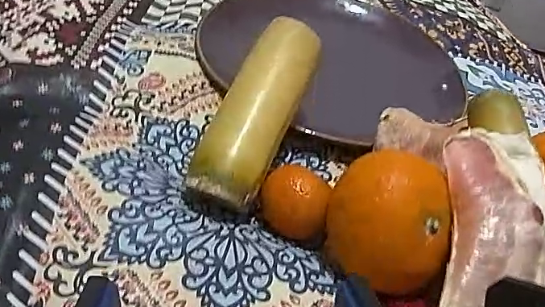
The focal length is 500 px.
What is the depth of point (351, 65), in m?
0.34
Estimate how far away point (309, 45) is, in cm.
25.8
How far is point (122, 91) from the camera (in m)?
0.28
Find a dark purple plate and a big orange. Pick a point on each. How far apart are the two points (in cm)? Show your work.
Dark purple plate: at (378, 63), depth ~ 35.2 cm
Big orange: at (391, 208), depth ~ 18.9 cm
Gap across the image ~ 10.3 cm
Depth gap = 35.2 - 18.9 = 16.3 cm
Distance = sqrt(gap across the image**2 + depth gap**2) = sqrt(10.3**2 + 16.3**2) = 19.3 cm
